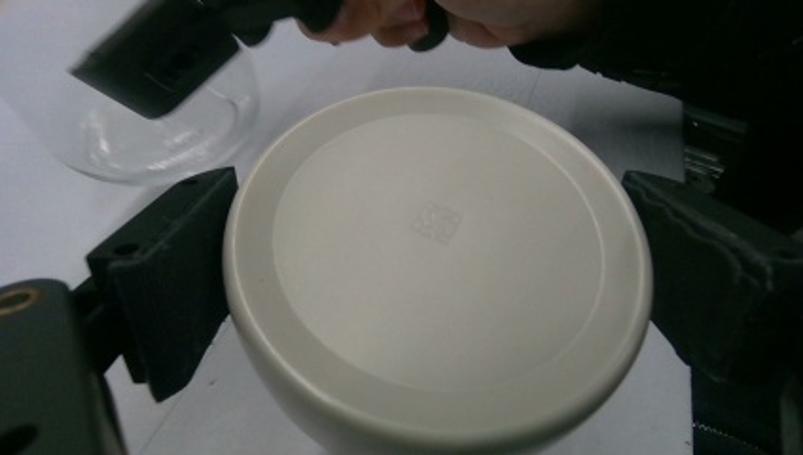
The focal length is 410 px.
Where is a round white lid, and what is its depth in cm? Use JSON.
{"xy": [438, 285], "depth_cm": 7.1}
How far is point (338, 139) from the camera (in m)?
0.086
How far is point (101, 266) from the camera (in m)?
0.061
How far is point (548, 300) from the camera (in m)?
0.070
